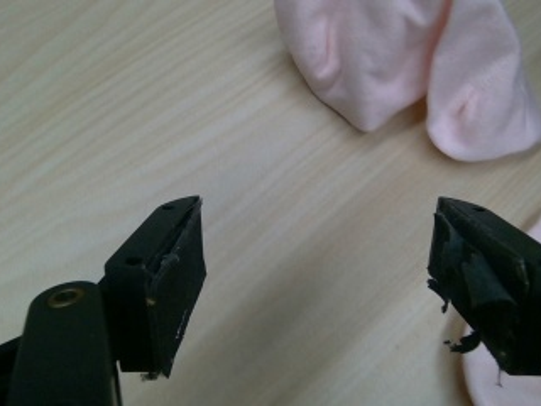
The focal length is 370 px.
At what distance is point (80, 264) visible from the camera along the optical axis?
15.8cm

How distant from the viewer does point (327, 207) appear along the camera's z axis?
0.170 meters

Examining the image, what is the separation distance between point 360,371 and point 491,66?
14.1 cm

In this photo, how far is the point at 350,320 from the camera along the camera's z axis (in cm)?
15.3

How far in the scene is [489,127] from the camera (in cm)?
16.6

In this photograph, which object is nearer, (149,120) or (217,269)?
(217,269)

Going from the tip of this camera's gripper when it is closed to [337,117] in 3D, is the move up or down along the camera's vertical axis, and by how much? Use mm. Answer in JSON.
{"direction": "up", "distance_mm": 50}

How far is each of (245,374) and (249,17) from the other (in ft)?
0.610

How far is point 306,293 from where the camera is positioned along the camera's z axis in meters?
0.156

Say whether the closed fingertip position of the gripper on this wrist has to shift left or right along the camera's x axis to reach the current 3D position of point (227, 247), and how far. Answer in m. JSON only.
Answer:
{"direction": "left", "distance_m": 0.034}

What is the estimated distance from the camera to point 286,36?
175 mm

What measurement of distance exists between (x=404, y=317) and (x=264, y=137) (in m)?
0.105

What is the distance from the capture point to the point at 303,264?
0.161m

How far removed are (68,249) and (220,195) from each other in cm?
6.9

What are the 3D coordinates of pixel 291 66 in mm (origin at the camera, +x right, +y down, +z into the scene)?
(12, -74, 198)

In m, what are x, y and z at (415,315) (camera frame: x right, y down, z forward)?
(0.062, 0.048, 0.154)

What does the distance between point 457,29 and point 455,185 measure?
0.071 metres

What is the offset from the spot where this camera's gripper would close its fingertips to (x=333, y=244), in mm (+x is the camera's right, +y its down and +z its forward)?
(14, 12, 52)

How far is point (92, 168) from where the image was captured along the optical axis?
0.568 ft

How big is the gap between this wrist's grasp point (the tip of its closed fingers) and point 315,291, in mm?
55

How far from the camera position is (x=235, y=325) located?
0.151m

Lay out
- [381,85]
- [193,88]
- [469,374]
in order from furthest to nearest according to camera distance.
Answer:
[193,88], [381,85], [469,374]

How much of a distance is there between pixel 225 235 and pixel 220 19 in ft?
0.418

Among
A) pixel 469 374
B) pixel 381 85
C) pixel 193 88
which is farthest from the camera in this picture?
pixel 193 88

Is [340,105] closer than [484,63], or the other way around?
[484,63]

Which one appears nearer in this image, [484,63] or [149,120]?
[484,63]

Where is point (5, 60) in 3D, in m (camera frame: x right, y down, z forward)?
(-0.137, -0.074, 0.193)
